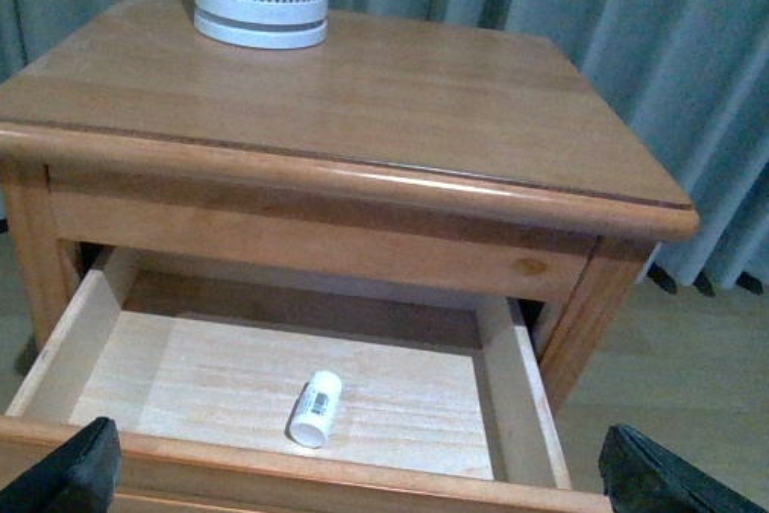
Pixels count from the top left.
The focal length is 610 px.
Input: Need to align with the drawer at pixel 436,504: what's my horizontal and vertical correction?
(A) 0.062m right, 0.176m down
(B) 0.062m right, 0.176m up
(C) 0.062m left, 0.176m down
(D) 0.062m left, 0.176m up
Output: (A)
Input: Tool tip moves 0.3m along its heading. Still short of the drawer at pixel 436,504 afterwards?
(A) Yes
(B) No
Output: (B)
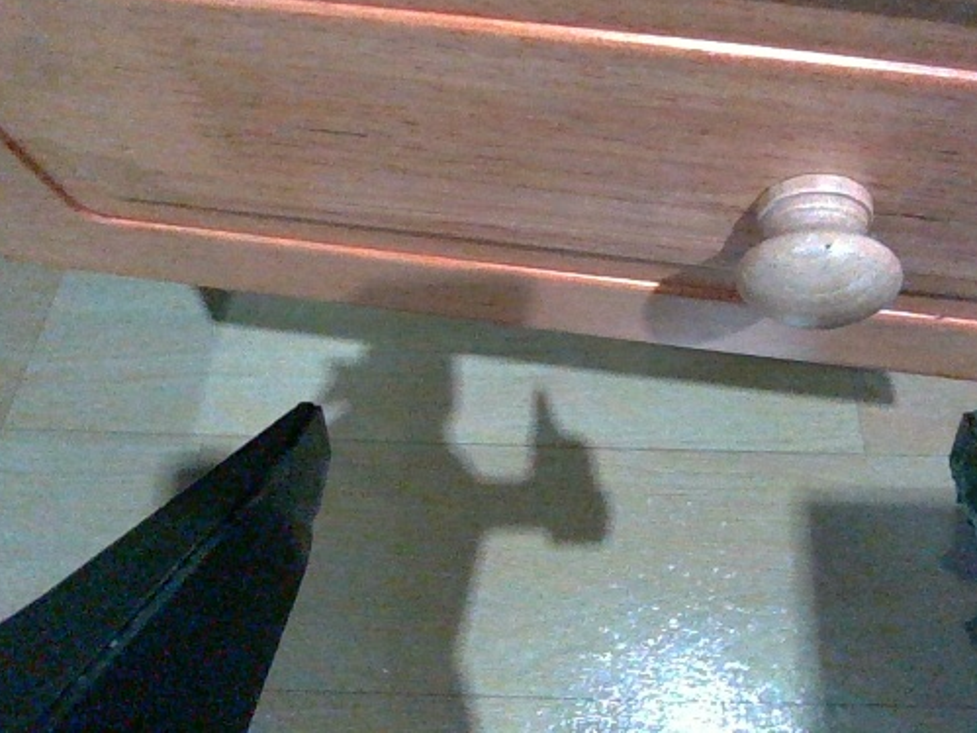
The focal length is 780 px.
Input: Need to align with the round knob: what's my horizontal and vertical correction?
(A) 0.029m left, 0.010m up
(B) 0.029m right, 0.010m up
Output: (B)
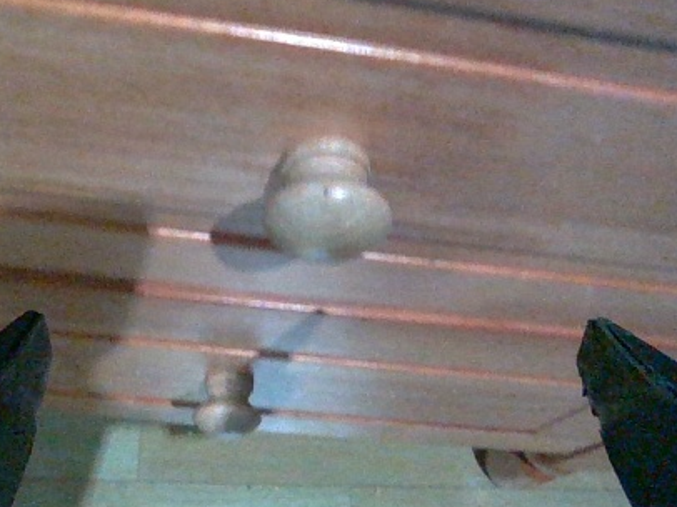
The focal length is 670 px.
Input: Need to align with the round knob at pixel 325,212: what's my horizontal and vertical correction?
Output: 0.004m right, 0.008m up
